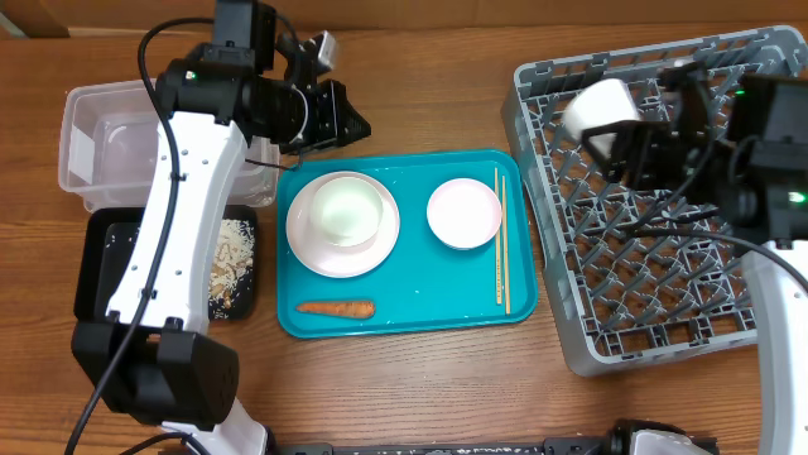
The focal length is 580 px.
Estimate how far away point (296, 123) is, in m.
0.615
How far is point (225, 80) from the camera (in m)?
0.492
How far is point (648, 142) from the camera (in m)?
0.574
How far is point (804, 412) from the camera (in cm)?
39.6
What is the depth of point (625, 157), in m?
0.597
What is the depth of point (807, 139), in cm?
47.8
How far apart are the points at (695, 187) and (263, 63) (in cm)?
44.3
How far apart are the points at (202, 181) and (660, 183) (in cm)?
45.1
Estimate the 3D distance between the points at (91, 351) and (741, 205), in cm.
50.8
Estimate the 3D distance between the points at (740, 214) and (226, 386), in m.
0.444
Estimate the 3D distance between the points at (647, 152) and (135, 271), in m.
0.482
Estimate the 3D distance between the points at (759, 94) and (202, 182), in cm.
47.3
